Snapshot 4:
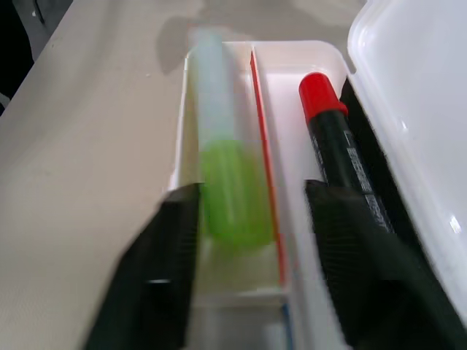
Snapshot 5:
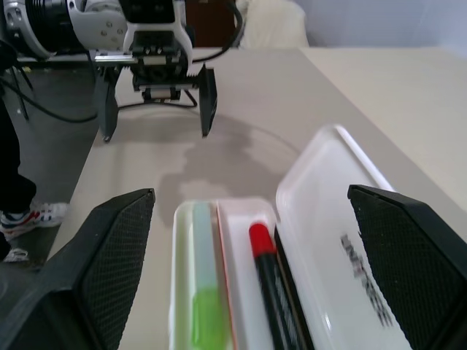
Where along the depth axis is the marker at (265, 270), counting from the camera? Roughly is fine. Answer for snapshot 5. From the lens, the marker at (265, 270) is about 22 cm away.
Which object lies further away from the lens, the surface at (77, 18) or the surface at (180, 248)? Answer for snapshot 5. Between the surface at (77, 18) and the surface at (180, 248), the object deeper in the scene is the surface at (77, 18).
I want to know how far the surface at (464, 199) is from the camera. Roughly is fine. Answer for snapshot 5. The distance between the lens and the surface at (464, 199) is 30 cm.
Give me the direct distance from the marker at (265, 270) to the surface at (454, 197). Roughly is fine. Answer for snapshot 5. The direct distance between the marker at (265, 270) and the surface at (454, 197) works out to 23 cm.
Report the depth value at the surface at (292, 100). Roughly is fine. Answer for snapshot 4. From the look of it, the surface at (292, 100) is 17 cm from the camera.
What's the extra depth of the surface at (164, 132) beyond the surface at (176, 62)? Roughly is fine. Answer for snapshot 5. The depth of the surface at (164, 132) minus the depth of the surface at (176, 62) comes out to 11 cm.
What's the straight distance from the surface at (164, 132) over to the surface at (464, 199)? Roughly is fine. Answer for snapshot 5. distance from the surface at (164, 132) to the surface at (464, 199) is roughly 34 cm
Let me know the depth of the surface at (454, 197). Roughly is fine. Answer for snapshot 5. From the look of it, the surface at (454, 197) is 30 cm from the camera.
